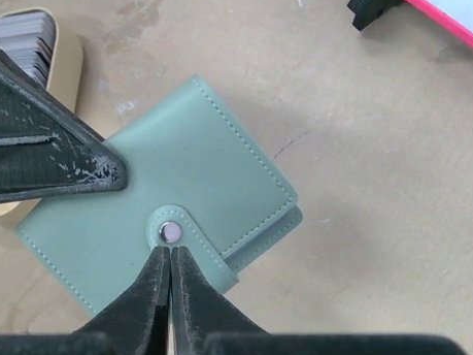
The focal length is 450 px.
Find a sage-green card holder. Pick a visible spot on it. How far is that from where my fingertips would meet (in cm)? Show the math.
Where the fingertips would meet: pixel (170, 255), depth ≈ 15.0 cm
Sage-green card holder: pixel (207, 199), depth ≈ 19.0 cm
Ahead = object depth − fingertip depth = 19.0 − 15.0 = 4.0 cm
Right of the fingertips ≈ 1.5 cm
Down from the fingertips ≈ -2.0 cm
Distance = √(ahead² + right² + down²) = √(4.0² + 1.5² + (-2.0)²) = 4.7 cm
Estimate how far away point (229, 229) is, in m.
0.192
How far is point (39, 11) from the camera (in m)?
0.369
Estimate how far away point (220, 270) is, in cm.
19.3
